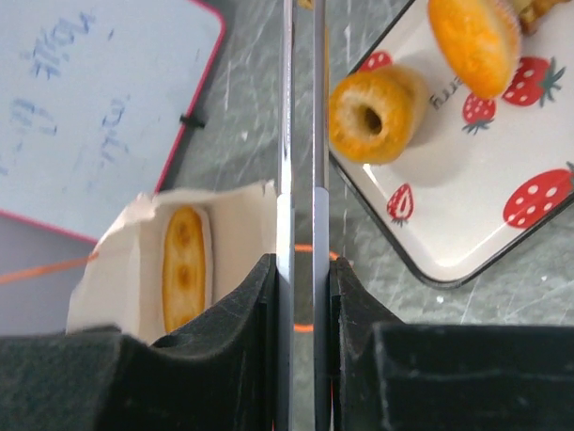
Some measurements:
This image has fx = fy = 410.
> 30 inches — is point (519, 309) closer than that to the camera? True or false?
true
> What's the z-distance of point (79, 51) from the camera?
around 24.0 inches
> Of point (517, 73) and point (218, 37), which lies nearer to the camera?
point (517, 73)
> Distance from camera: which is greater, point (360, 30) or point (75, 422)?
point (360, 30)
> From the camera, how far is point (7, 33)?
around 23.1 inches
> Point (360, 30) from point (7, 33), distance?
around 18.8 inches
